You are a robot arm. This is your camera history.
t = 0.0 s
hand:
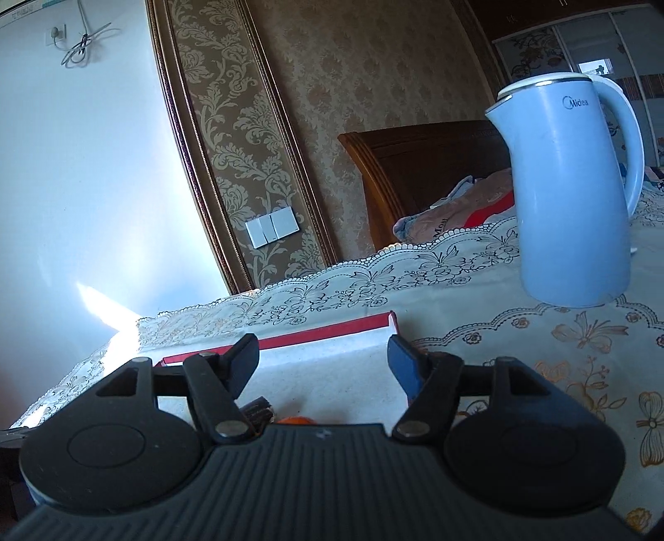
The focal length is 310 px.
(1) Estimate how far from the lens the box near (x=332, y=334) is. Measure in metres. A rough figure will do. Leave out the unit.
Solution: 0.32
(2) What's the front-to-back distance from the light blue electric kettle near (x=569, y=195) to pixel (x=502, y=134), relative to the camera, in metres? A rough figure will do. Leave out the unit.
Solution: 0.04
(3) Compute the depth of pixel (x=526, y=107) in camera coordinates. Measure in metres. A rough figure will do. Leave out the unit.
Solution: 0.22
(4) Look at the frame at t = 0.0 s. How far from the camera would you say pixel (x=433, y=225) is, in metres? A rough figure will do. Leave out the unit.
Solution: 1.03
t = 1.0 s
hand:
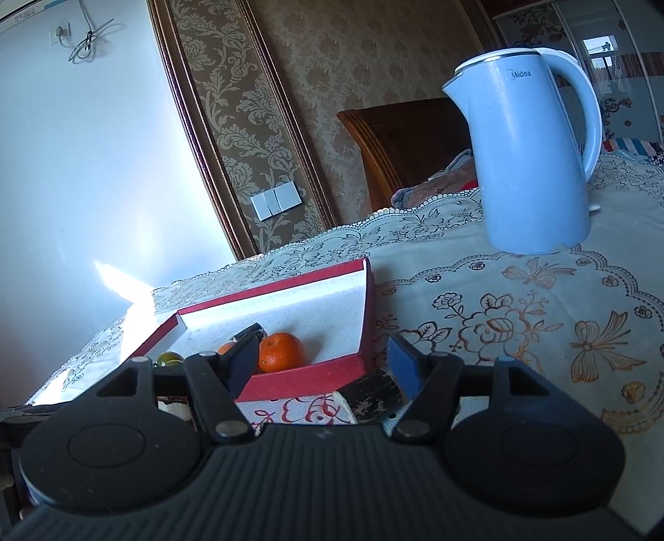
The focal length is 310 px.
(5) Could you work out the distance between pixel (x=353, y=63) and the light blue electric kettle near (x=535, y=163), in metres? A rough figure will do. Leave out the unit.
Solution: 1.34
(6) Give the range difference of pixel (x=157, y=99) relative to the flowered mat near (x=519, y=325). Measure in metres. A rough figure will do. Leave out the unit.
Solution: 0.61
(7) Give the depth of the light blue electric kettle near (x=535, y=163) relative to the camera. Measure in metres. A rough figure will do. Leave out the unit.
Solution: 0.26
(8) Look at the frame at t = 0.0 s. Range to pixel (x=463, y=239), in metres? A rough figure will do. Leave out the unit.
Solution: 0.54
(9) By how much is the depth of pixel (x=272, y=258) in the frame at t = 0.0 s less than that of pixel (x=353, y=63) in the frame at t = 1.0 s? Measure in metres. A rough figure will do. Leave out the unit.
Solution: 0.25
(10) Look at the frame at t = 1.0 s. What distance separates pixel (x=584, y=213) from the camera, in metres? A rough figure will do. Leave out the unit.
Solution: 0.27
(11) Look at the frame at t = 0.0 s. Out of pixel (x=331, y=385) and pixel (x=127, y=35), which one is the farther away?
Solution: pixel (x=127, y=35)
